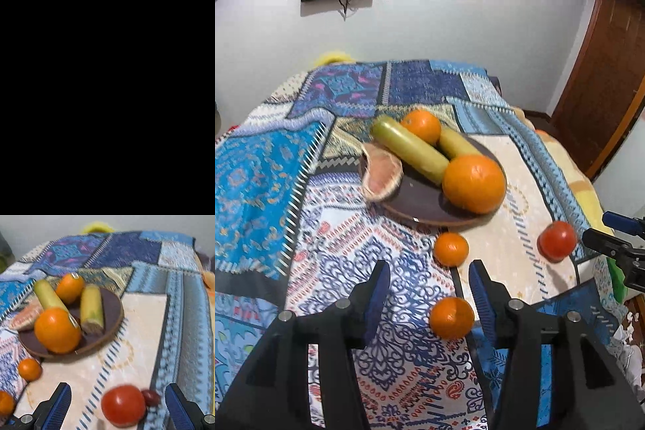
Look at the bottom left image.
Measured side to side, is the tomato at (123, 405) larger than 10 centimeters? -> no
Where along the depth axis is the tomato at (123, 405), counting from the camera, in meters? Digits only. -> 0.158
